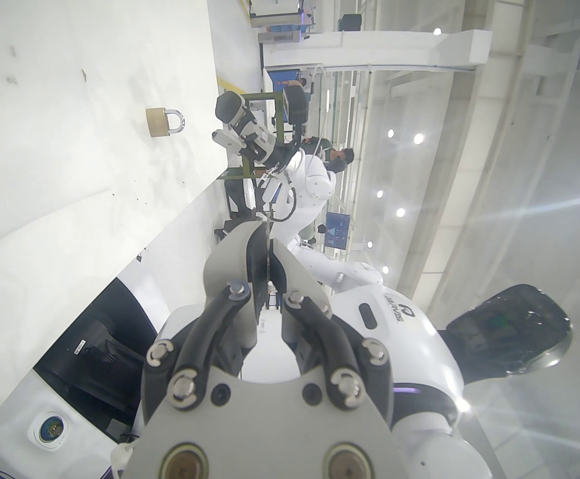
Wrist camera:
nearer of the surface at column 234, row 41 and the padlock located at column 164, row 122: the padlock located at column 164, row 122
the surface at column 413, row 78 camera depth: 422.4 cm
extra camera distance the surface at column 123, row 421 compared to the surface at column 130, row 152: 31.6 cm
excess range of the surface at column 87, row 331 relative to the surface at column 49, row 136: 40.0 cm
